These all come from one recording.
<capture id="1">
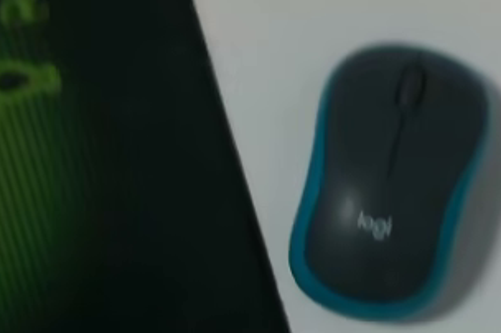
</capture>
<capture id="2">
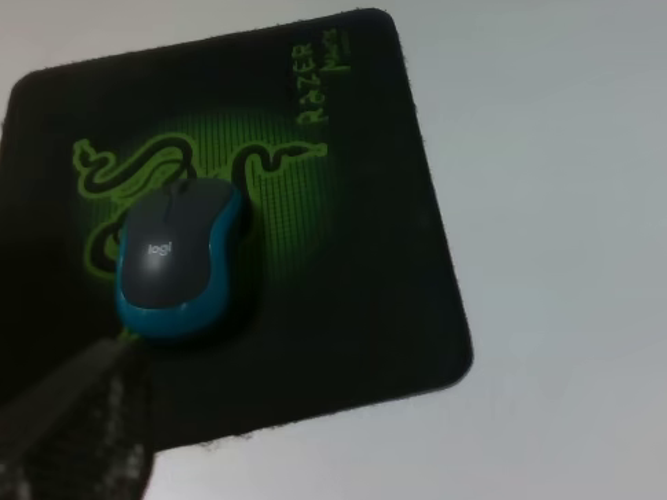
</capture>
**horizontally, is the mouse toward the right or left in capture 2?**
Left.

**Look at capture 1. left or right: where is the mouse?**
Right.

